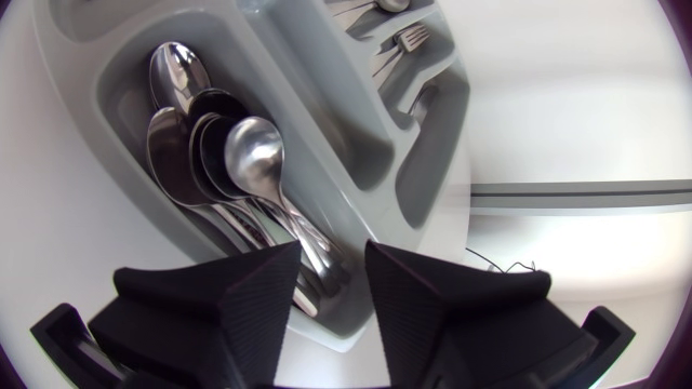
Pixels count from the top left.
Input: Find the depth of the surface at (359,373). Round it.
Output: 8 inches
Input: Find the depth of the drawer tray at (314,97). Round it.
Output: 6 inches
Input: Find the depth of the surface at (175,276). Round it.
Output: 2 inches
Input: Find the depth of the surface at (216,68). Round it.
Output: 3 inches
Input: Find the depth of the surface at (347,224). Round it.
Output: 5 inches
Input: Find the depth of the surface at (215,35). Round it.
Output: 3 inches
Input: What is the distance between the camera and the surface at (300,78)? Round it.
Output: 5 inches
